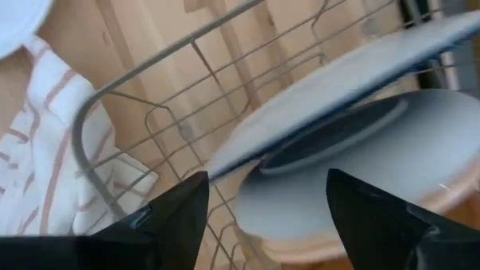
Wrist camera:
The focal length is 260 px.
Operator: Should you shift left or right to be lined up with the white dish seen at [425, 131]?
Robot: right
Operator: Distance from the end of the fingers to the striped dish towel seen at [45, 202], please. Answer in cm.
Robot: 23.2 cm
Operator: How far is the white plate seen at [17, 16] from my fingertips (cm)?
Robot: 34.3 cm
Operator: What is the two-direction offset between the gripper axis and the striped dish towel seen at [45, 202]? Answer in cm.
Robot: 19.2 cm left; 7.8 cm down
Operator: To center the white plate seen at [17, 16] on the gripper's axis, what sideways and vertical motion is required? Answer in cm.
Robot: 25.5 cm left; 8.7 cm up
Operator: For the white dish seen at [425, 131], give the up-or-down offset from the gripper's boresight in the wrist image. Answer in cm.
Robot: 1.0 cm up
